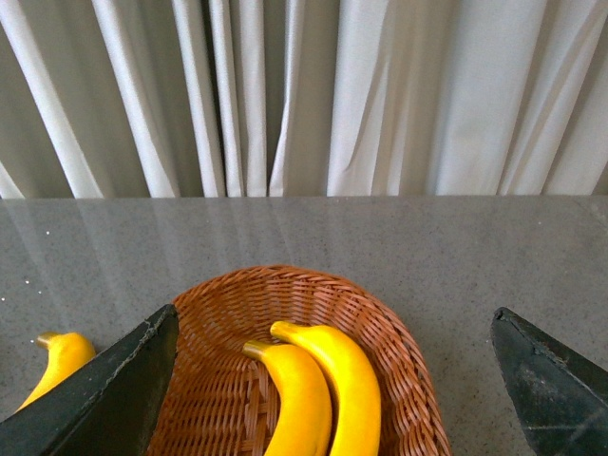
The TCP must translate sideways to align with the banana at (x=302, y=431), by 0.009 m left.
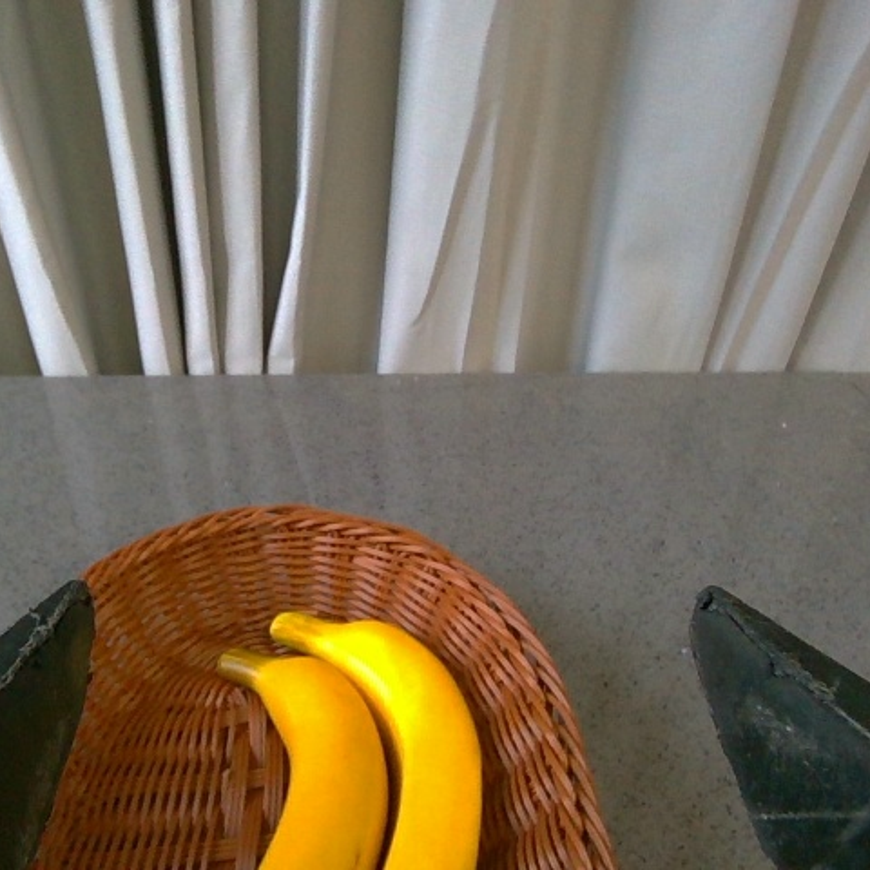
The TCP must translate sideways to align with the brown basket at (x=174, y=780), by 0.075 m left.
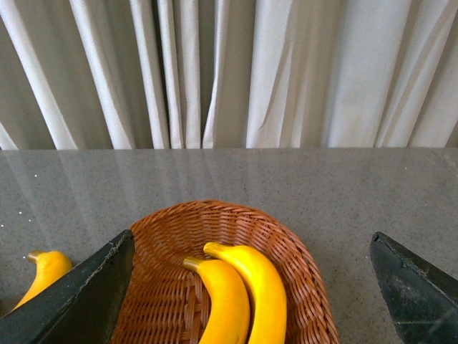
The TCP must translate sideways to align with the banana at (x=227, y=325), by 0.009 m left.
